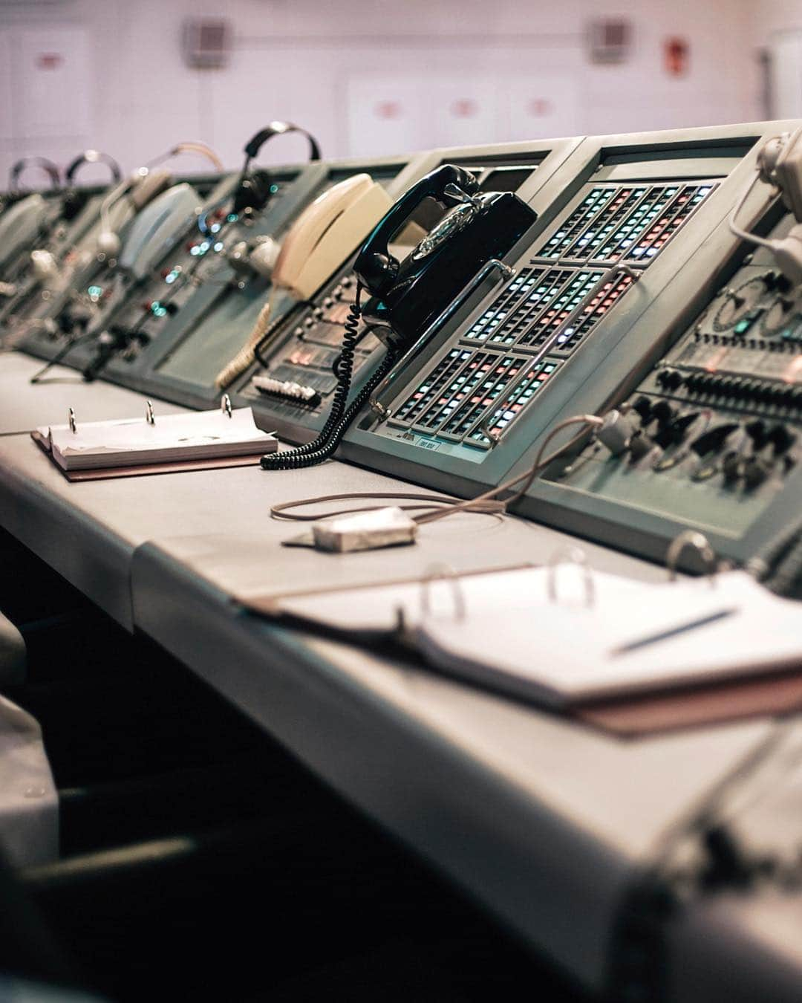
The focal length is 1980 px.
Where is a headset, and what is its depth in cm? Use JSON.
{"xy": [145, 191], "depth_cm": 345.9}
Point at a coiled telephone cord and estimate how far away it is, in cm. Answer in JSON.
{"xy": [338, 401], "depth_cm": 217.5}
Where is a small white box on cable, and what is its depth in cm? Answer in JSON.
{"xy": [365, 530], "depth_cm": 169.9}
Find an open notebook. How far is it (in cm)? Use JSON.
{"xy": [157, 439], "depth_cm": 214.0}
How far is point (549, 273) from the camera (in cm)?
206.1
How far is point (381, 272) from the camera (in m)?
2.136
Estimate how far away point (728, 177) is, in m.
1.935
